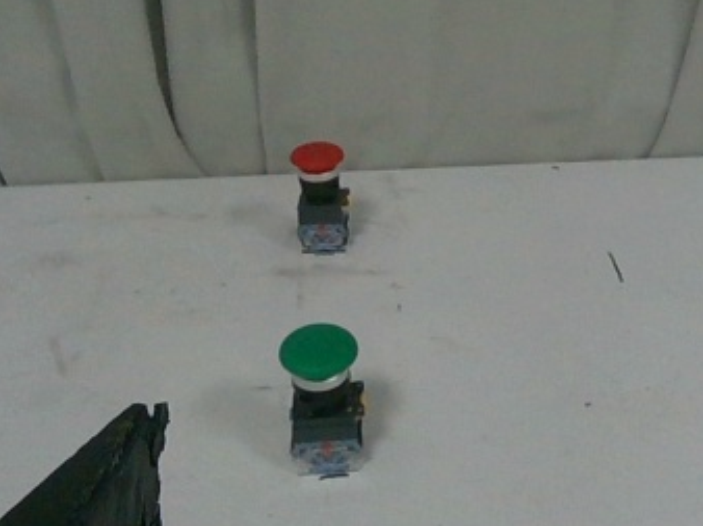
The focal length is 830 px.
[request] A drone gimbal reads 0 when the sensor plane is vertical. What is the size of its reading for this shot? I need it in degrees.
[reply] 34
